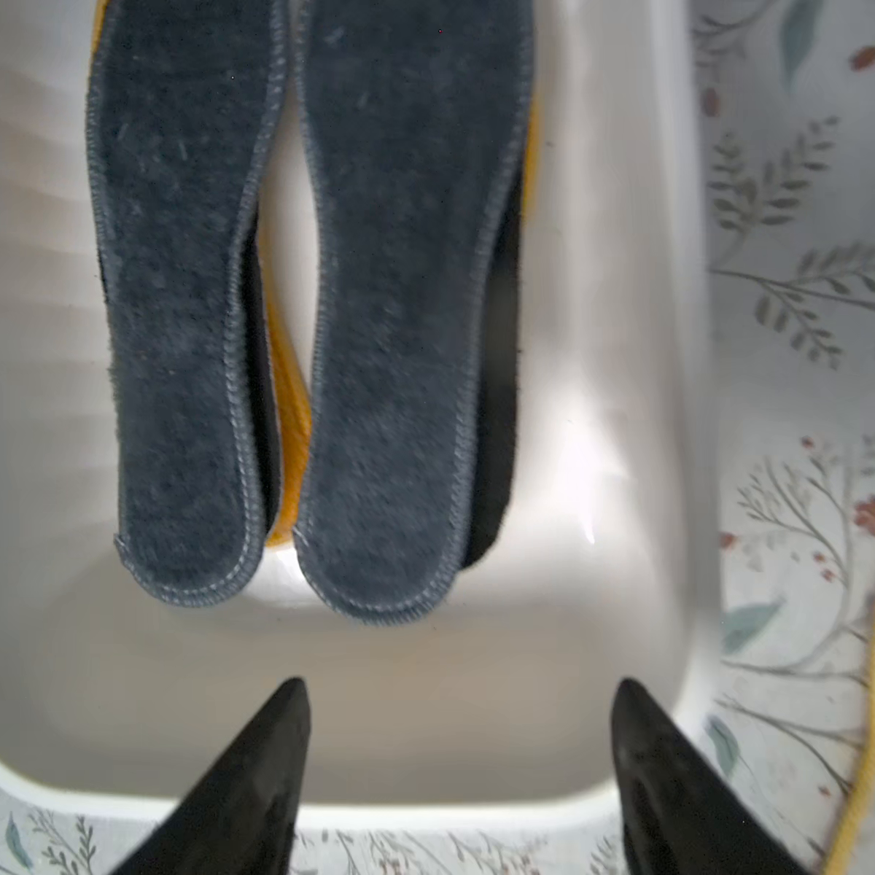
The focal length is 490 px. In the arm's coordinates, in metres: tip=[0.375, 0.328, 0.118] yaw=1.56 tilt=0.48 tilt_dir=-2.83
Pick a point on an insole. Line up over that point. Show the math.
Insole: at (187, 62)
Spot straight below the gripper: (510, 561)
Error right in the picture ~ -0.116 m
Error up in the picture ~ 0.174 m
Picture right, in the arm's axes = (cos(yaw), sin(yaw)) = (cos(1.56), sin(1.56)) = (0.011, 1.000)
Picture up, in the arm's axes = (-sin(yaw), cos(yaw)) = (-1.000, 0.011)
Move = error right * picture right + error up * picture up = -0.116 * (0.011, 1.000) + 0.174 * (-1.000, 0.011) = (-0.175, -0.114) m
Goal = tip + move = (0.375, 0.328) + (-0.175, -0.114) = (0.200, 0.214) m
Length of the move = sqrt((-0.175)**2 + (-0.114)**2) = 0.209 m
Lined up to begin with (within 0.02 m)? 0.209 >= 0.02, so no
